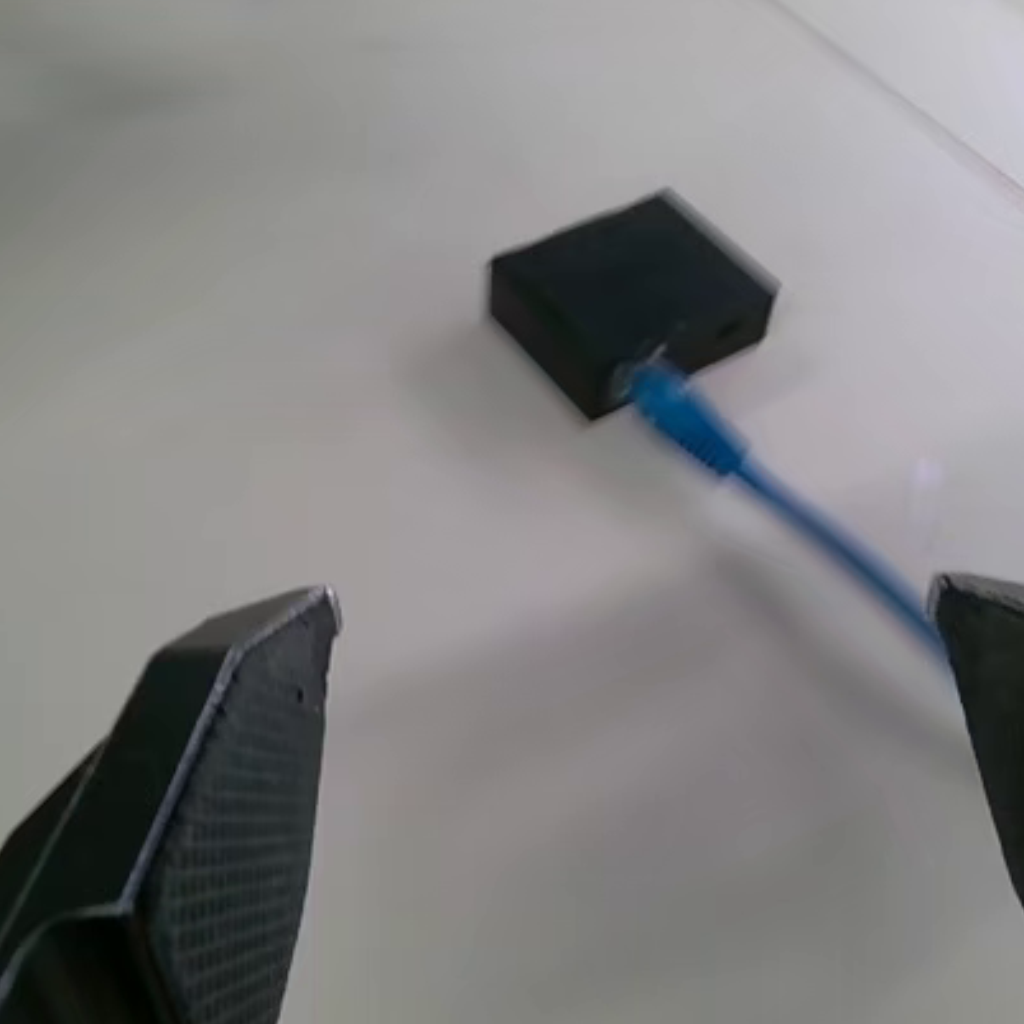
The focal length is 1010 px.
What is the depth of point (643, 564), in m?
0.206
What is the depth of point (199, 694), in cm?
7.1
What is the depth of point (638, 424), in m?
0.229
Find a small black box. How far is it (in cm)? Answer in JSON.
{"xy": [635, 281], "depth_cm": 23.3}
